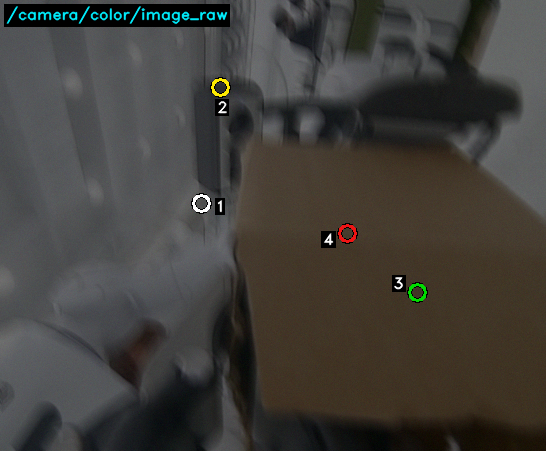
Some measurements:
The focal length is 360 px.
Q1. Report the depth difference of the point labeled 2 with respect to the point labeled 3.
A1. 0.13 metres.

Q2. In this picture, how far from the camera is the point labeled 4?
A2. 0.08 metres.

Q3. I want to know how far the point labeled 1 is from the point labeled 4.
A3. 6.50 metres.

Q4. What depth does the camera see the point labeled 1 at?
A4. 6.43 metres.

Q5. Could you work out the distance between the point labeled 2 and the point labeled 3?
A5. 0.17 metres.

